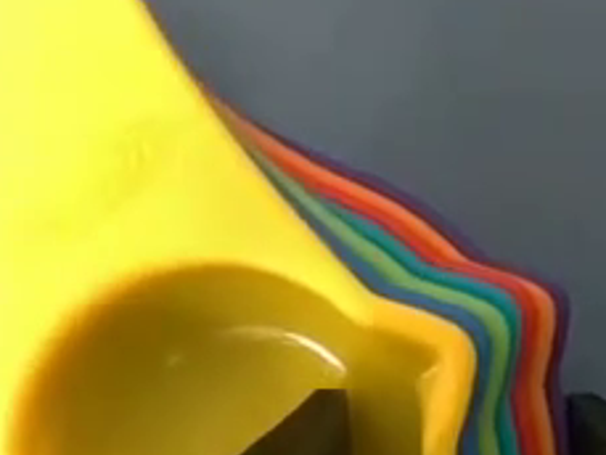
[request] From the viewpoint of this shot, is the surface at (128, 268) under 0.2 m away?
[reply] Yes
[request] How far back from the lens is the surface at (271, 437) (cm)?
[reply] Its depth is about 9.0 cm.
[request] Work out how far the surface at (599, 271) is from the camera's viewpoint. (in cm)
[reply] 14.6 cm.
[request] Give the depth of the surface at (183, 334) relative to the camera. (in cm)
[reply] The depth is 10.8 cm.
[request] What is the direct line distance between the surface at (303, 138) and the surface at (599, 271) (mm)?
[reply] Looks like 61 mm.
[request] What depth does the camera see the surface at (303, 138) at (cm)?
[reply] The surface at (303, 138) sits about 16.8 cm away.
